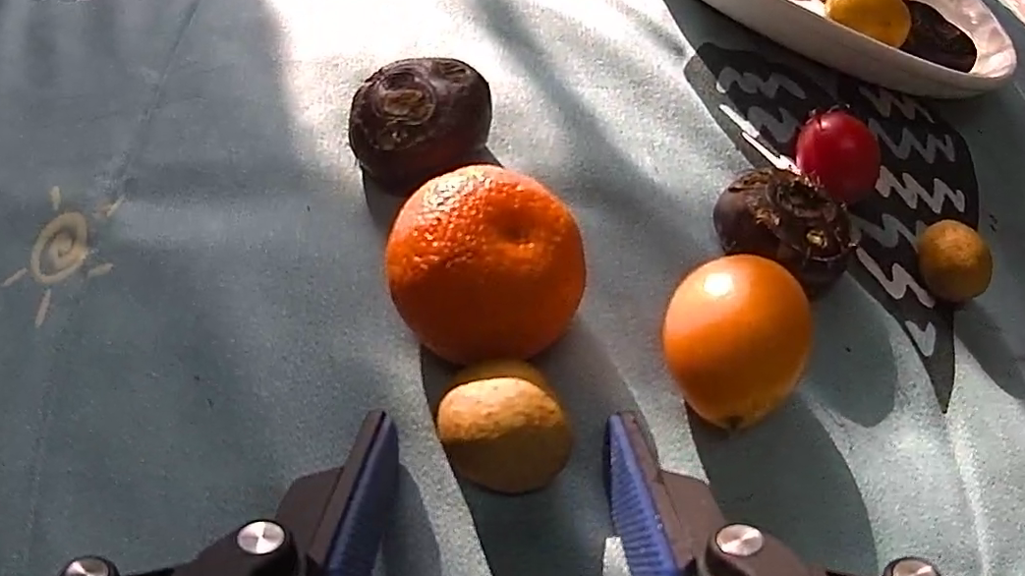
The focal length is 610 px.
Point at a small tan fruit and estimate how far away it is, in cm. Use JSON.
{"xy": [503, 426], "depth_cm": 10.9}
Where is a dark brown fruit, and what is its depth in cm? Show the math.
Position in the image: (421, 119)
Endpoints: (352, 150), (490, 92)
Apparent size = sqrt((490 - 352)**2 + (150 - 92)**2) = 150 px
True size ~ 4.2 cm
Depth = focal length * true size / apparent size = 610 * 4.2 / 150 = 17.1 cm
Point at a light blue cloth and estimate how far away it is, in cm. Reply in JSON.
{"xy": [184, 258], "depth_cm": 14.9}
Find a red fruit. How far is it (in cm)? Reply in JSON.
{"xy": [838, 156], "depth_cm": 17.1}
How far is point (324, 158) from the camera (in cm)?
17.4
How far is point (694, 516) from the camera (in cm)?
8.2
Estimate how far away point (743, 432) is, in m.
0.134
